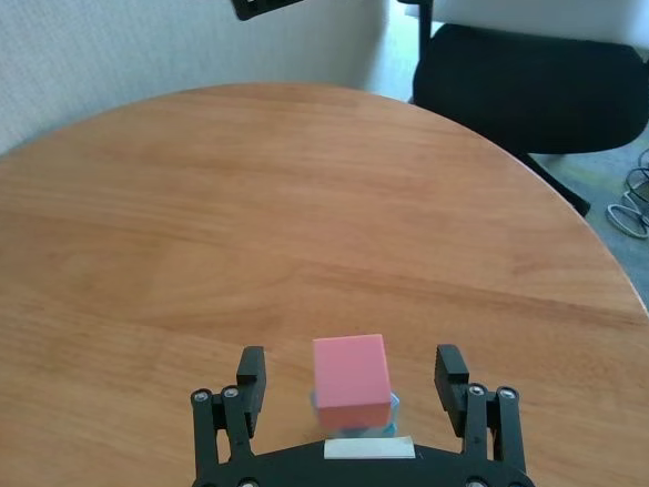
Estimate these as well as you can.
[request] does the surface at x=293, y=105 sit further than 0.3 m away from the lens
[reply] Yep
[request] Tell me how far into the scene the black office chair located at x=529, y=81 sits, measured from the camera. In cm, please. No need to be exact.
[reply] Roughly 101 cm.
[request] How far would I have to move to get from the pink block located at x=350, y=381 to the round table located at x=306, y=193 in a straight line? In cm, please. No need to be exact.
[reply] Roughly 23 cm in a straight line.
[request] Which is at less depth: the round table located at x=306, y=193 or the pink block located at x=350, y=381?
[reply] The pink block is closest.
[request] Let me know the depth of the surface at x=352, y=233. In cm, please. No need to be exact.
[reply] The surface at x=352, y=233 sits about 34 cm away.
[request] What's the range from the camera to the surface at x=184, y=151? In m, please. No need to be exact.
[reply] Approximately 0.42 m.
